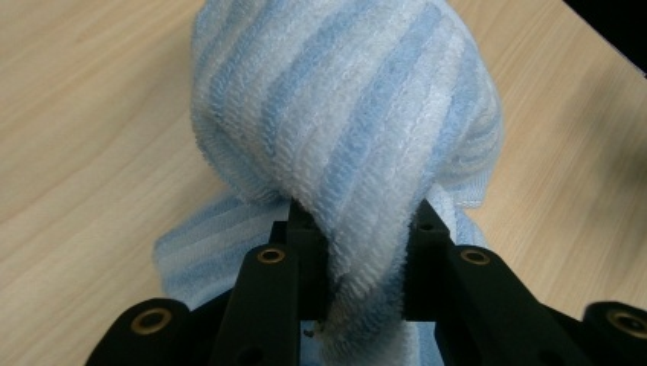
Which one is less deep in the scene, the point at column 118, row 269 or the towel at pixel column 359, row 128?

The towel at pixel column 359, row 128

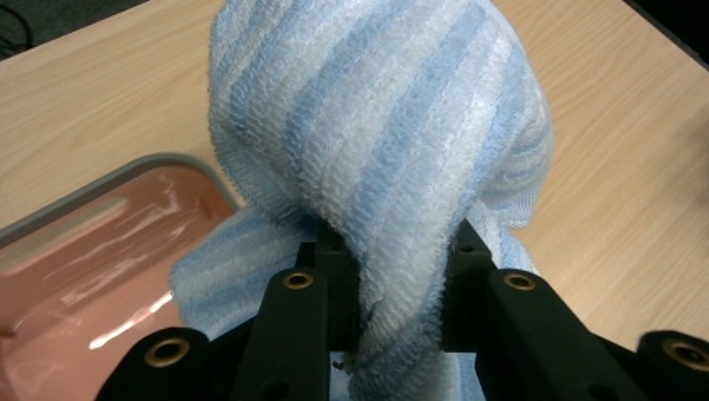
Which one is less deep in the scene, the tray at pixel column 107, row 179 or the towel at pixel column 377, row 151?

The towel

